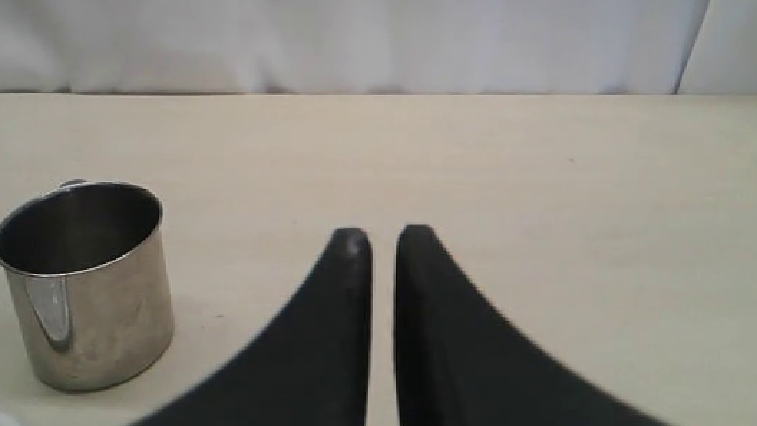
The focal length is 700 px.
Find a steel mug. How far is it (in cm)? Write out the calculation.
Location: (79, 251)
Opposite edges: (63, 187), (127, 377)
Apparent span = sqrt((127 - 63)^2 + (377 - 187)^2) = 200 px
Real span ≈ 11.1 cm
Depth = focal length * real span / apparent span = 700 * 11.1 / 200 = 38.9 cm
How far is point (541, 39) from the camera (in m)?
0.70
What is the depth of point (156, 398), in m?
0.38
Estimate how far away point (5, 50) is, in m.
0.71
